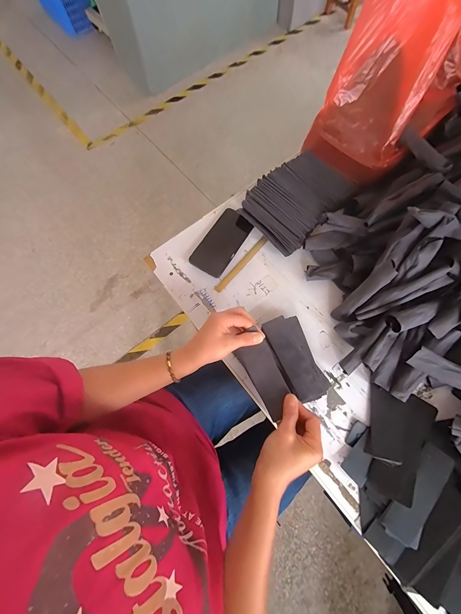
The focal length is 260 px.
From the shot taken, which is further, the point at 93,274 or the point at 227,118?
the point at 227,118

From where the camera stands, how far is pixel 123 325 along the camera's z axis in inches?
51.98

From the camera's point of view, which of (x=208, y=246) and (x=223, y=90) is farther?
(x=223, y=90)

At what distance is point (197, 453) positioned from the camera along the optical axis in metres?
0.422

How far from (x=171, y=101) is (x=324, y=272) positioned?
2.163 m

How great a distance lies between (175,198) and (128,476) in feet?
4.990

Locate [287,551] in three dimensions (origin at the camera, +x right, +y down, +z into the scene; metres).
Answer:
(0.228, 0.982, 1.037)

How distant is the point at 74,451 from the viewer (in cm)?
24.5

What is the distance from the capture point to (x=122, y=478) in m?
0.252

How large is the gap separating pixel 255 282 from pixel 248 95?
2.025 m

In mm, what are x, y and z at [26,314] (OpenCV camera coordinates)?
(-1079, 38, 1370)

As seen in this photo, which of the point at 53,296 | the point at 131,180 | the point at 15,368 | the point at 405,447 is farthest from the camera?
the point at 131,180

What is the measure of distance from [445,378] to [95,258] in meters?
1.568

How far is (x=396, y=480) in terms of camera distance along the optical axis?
0.411m

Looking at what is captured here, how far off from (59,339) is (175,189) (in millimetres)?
1047

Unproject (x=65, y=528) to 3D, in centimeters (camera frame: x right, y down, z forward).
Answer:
(-12.3, 16.6, 19.3)

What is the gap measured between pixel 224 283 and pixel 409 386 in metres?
0.384

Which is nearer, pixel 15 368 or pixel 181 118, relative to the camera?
pixel 15 368

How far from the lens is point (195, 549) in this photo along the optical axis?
280 millimetres

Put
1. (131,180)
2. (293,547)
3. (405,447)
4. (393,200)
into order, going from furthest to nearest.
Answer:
(131,180)
(293,547)
(393,200)
(405,447)

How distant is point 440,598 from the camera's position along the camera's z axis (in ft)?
1.200

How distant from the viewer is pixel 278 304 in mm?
532

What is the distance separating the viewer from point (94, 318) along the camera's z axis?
1.347m
